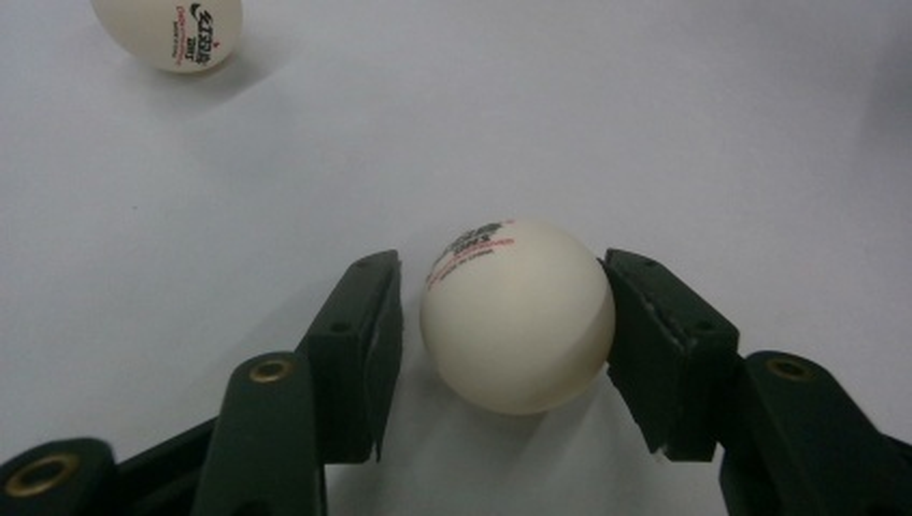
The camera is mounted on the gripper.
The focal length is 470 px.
<question>Before I do anything, I need to know how wide the white ball near <517, 302> is.</question>
<answer>3.2 cm</answer>
